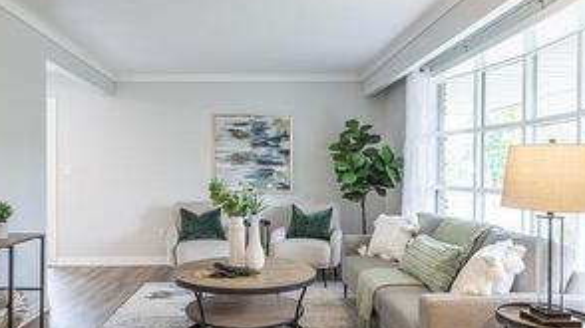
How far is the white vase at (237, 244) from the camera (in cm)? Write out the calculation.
Edges: (237, 216), (237, 265)
Actual size: about 36.1 cm
Size in the image = 265 - 216 = 49 px
Focal length: about 440 px
Depth = focal length * actual size / size in the image = 440 * 36.1 / 49 = 324.2 cm
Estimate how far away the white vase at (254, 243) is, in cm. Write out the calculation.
Edges: (255, 214), (255, 271)
Actual size: about 40.6 cm
Size in the image = 271 - 214 = 57 px
Depth = focal length * actual size / size in the image = 440 * 40.6 / 57 = 313.4 cm
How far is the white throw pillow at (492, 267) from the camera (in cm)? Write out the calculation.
Edges: (450, 292), (525, 248)
Actual size: about 44.8 cm
Size in the image = sqrt((525 - 450)^2 + (292 - 248)^2) = 87 px
Depth = focal length * actual size / size in the image = 440 * 44.8 / 87 = 226.6 cm
